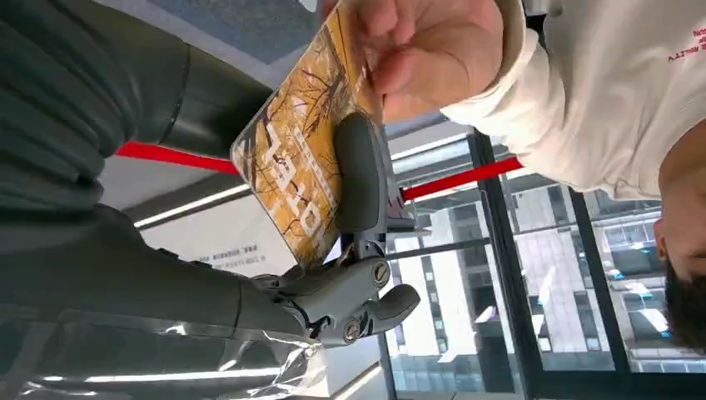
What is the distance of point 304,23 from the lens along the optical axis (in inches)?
62.01

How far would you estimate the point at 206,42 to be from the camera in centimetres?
154.8

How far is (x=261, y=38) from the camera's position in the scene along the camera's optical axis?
1603 millimetres

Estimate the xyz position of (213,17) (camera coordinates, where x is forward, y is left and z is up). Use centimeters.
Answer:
(141.9, 55.6, 73.6)

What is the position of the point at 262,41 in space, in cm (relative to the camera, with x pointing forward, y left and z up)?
(162.2, 41.2, 73.0)

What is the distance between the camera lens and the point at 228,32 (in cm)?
151.9

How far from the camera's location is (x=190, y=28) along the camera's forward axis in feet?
4.780

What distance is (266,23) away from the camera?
1.517m

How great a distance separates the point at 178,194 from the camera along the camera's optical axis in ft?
9.134

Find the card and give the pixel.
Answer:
[304,162]

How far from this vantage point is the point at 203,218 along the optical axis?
2.717 meters
